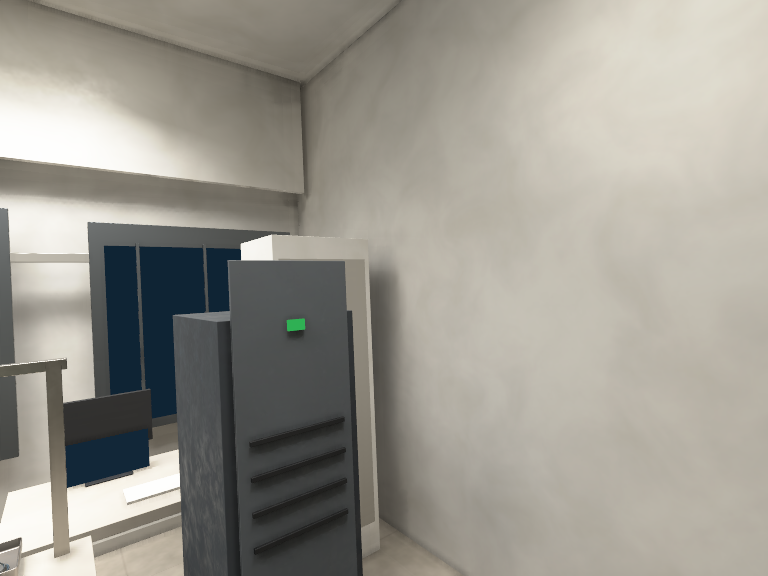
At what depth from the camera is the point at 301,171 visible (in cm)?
334.9

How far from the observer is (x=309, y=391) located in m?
1.146

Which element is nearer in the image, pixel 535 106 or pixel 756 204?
pixel 756 204

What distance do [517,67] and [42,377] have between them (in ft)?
10.305

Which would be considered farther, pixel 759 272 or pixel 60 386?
pixel 759 272

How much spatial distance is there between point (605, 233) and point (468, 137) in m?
0.857

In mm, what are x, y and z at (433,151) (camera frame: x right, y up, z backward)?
(273, 754, -2278)

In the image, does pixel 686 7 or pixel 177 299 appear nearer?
pixel 686 7

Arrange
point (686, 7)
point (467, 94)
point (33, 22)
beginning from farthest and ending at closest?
point (33, 22) → point (467, 94) → point (686, 7)

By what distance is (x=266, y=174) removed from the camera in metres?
3.165

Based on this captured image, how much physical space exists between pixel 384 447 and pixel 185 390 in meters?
1.721

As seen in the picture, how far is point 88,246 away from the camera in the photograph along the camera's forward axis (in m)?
2.463

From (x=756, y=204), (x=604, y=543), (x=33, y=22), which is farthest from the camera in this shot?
(x=33, y=22)

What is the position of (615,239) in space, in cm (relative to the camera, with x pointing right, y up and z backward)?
(87.2, 18.3, -155.4)

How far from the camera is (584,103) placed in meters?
1.626

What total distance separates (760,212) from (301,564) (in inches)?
65.71

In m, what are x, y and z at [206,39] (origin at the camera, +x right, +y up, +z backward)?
(-1.179, 1.650, -2.740)

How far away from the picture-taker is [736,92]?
126.6 centimetres

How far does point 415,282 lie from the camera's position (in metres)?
2.430

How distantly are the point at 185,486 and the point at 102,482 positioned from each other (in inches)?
31.21

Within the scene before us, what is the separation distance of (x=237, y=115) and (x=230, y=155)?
311 millimetres

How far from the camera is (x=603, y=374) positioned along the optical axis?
1.606 m

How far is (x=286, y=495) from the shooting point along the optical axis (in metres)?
1.098
